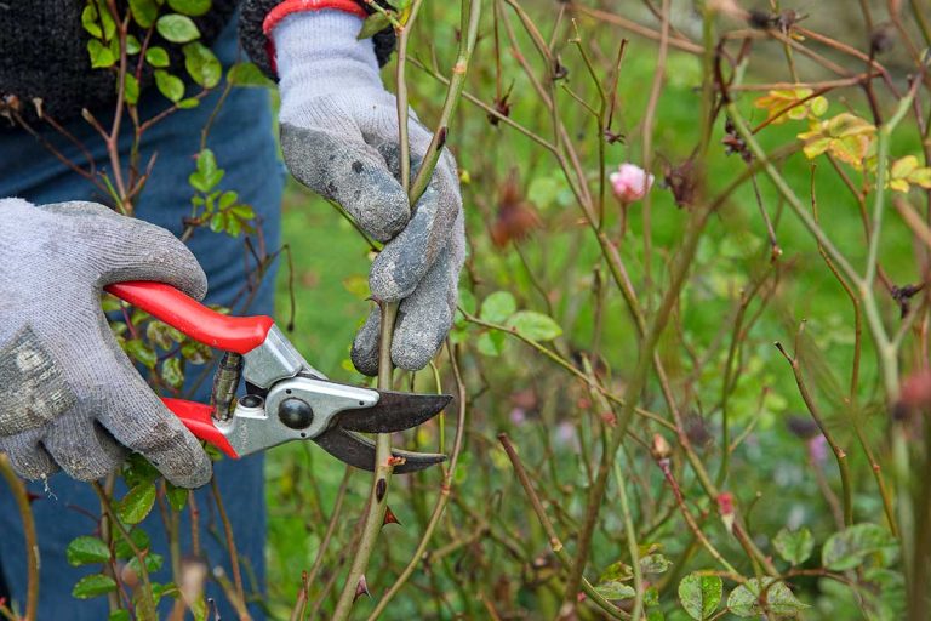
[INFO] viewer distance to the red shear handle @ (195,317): 80.7 cm
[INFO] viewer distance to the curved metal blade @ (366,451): 82.7 cm
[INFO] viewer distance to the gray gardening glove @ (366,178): 77.1 cm
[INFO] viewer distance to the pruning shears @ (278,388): 81.4 cm
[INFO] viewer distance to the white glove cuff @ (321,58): 87.4 cm
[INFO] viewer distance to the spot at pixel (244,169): 105.0 cm
